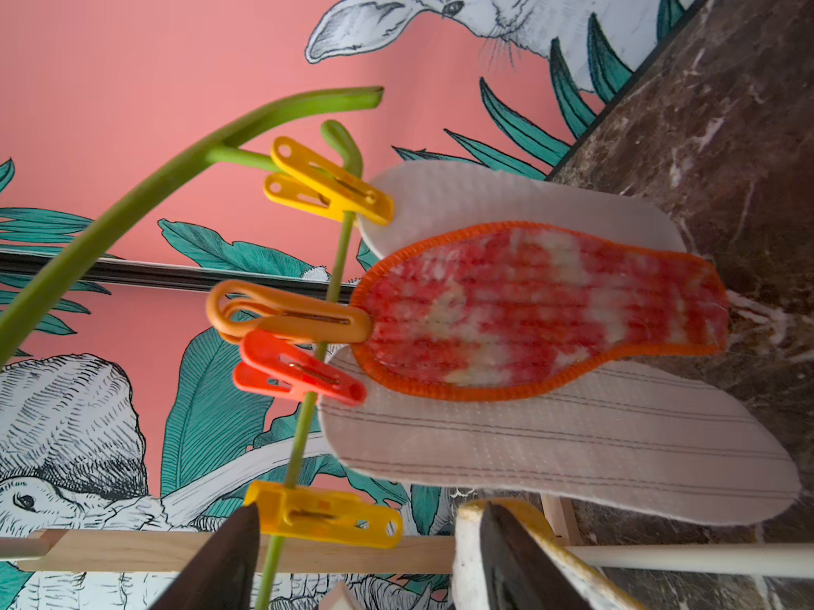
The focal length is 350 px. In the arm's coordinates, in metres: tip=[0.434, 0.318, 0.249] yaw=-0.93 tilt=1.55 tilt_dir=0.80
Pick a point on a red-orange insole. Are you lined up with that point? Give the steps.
Red-orange insole: at (535, 307)
Spot straight below the gripper: right of the picture
Gap right in the picture: about 0.019 m, after correcting for the viewing angle (in raw pixels, the point is left of the landing spot)
Gap up in the picture: about 0.086 m
Picture right, in the arm's axes = (cos(yaw), sin(yaw)) = (cos(-0.93), sin(-0.93)) = (0.598, -0.802)
Picture up, in the arm's axes = (-sin(yaw), cos(yaw)) = (0.802, 0.598)
Move = gap right * picture right + gap up * picture up = 0.019 * (0.598, -0.802) + 0.086 * (0.802, 0.598) = (0.080, 0.036) m
New position = tip + move = (0.434, 0.318) + (0.080, 0.036) = (0.514, 0.354) m
Length of the move = sqrt(0.080^2 + 0.036^2) = 0.088 m
Lined up (within 0.02 m)? 0.088 >= 0.02, so no
